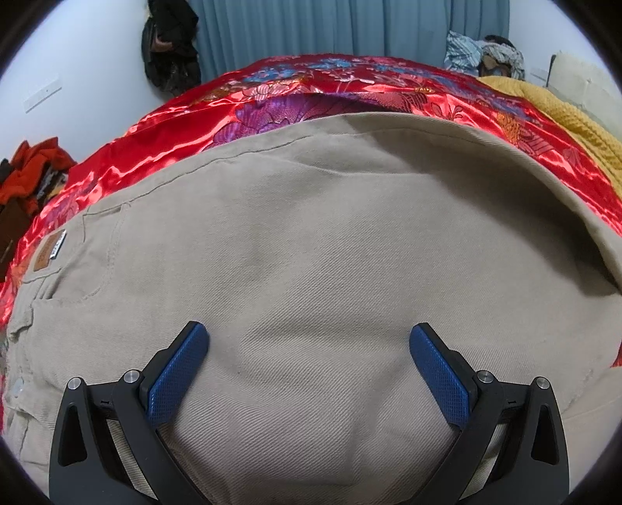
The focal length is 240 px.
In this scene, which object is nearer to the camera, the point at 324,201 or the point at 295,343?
the point at 295,343

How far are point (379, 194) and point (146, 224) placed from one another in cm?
15.8

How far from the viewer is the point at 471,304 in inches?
3.94

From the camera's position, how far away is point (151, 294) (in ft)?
0.376

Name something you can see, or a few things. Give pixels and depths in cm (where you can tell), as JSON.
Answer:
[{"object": "red satin bedspread", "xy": [186, 131], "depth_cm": 20.4}, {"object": "blue-grey curtain", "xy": [311, 27]}]

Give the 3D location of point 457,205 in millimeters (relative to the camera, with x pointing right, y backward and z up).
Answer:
(100, -135, 34)

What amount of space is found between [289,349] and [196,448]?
0.057 m

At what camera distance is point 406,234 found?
0.400 ft

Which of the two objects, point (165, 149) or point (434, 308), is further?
point (165, 149)

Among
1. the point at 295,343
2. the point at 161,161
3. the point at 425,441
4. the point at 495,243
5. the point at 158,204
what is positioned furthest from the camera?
the point at 161,161

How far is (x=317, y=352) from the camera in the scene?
0.300 feet

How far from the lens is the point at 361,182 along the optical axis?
0.478 ft

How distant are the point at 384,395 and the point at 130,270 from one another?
156 millimetres

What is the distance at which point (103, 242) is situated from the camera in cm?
13.6

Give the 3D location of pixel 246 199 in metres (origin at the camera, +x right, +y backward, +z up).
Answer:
(-0.037, -0.139, 0.035)

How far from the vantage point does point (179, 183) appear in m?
0.160

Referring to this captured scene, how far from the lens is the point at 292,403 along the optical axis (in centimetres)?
7.8

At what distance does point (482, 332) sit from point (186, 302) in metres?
0.149
